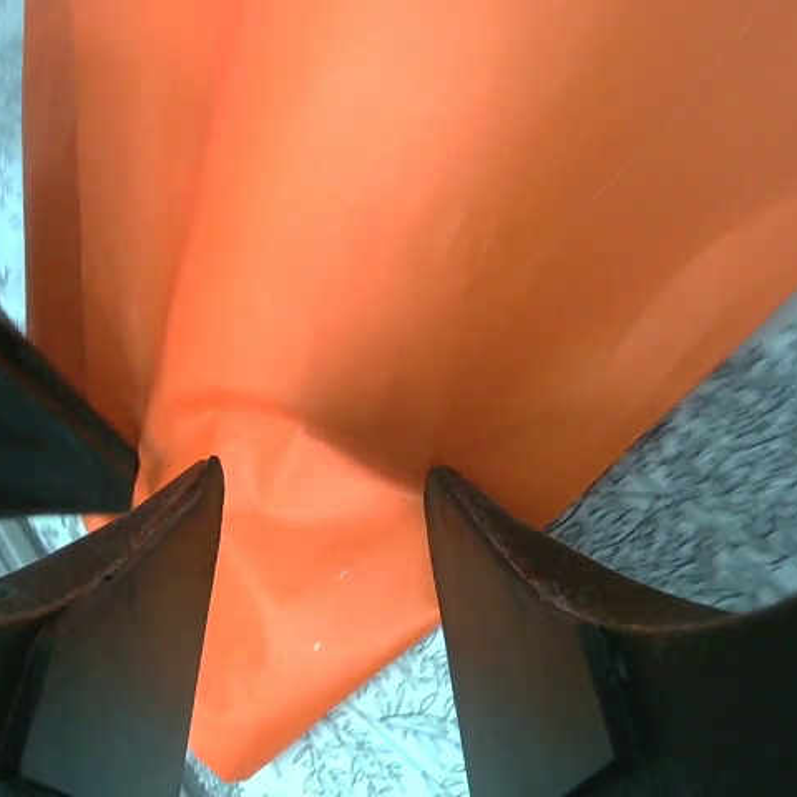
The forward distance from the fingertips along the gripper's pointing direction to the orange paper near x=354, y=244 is 4.3 cm.
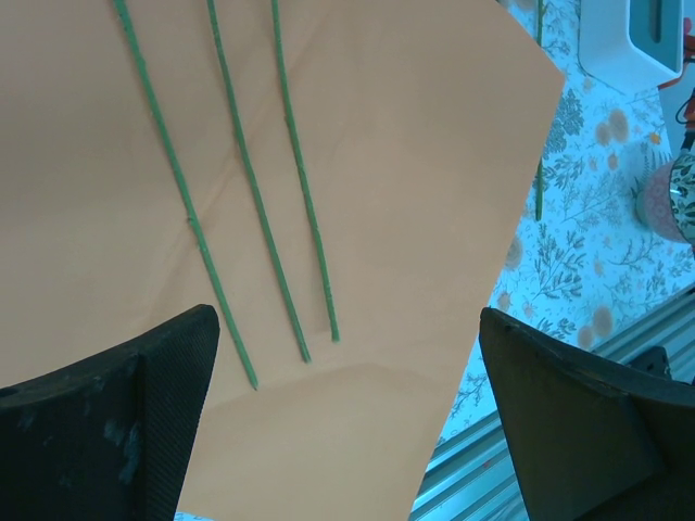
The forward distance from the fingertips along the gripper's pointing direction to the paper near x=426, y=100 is 30.6 cm.
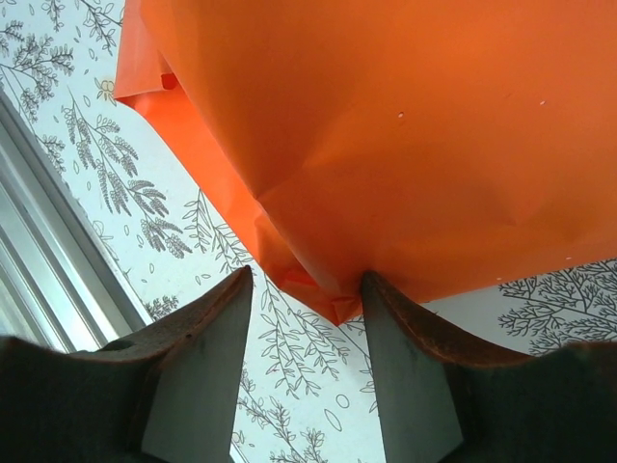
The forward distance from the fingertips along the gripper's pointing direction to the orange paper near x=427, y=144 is 0.6 cm.
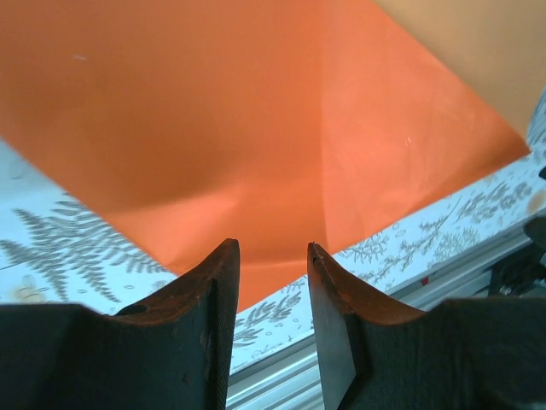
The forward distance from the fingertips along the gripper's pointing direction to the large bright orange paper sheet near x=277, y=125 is 8.6 cm.
